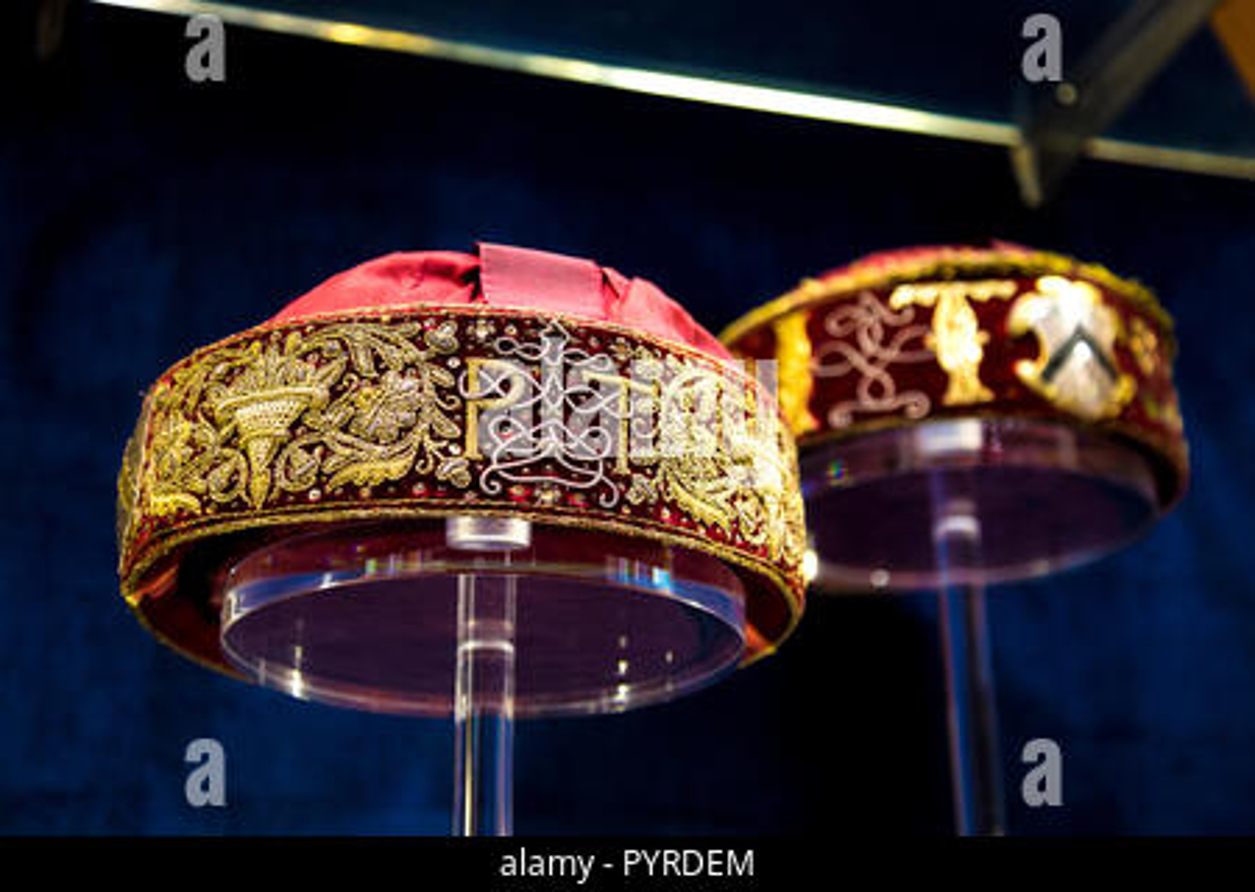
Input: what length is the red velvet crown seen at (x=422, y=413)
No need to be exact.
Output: The longest measurement of the red velvet crown seen at (x=422, y=413) is around 179 millimetres.
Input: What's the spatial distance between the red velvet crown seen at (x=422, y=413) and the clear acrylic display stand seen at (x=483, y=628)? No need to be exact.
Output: A string stretched from the red velvet crown seen at (x=422, y=413) to the clear acrylic display stand seen at (x=483, y=628) would measure 87 millimetres.
